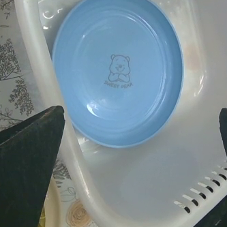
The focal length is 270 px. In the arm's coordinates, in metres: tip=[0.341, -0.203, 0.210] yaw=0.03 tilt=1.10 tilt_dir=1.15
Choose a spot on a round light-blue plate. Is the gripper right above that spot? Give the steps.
Round light-blue plate: at (118, 68)
Where the gripper would land: (31, 103)
Offset right in the picture ≈ 0.106 m
Offset up in the picture ≈ 0.044 m
Picture right, in the arm's axes = (cos(yaw), sin(yaw)) = (cos(0.03), sin(0.03)) = (1.000, 0.030)
Picture up, in the arm's axes = (-sin(yaw), cos(yaw)) = (-0.030, 1.000)
Move = offset right × picture right + offset up × picture up = 0.106 × (1.000, 0.030) + 0.044 × (-0.030, 1.000) = (0.105, 0.047) m
Goal = tip + move = (0.341, -0.203) + (0.105, 0.047) = (0.446, -0.156) m
Distance to move = √(0.105² + 0.047²) = 0.115 m
Lined up (within 0.02 m)? 0.115 ≥ 0.02, so no
